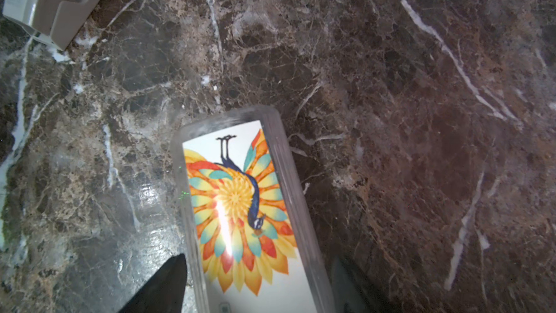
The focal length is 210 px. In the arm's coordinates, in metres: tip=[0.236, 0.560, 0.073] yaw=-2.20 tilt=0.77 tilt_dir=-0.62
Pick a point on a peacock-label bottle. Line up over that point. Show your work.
Peacock-label bottle: pixel (236, 197)
Spot straight below the gripper: (254, 267)
Error right in the picture ≈ -0.010 m
Error up in the picture ≈ 0.030 m
Picture right, in the arm's axes = (cos(yaw), sin(yaw)) = (cos(-2.20), sin(-2.20)) = (-0.589, -0.808)
Picture up, in the arm's axes = (-sin(yaw), cos(yaw)) = (0.808, -0.589)
Move = error right * picture right + error up * picture up = -0.010 * (-0.589, -0.808) + 0.030 * (0.808, -0.589) = (0.030, -0.010) m
New position = tip + move = (0.236, 0.560) + (0.030, -0.010) = (0.266, 0.550) m
Length of the move = sqrt(0.030^2 + (-0.010)^2) = 0.032 m
Already lined up (within 0.02 m)? 0.032 >= 0.02, so no
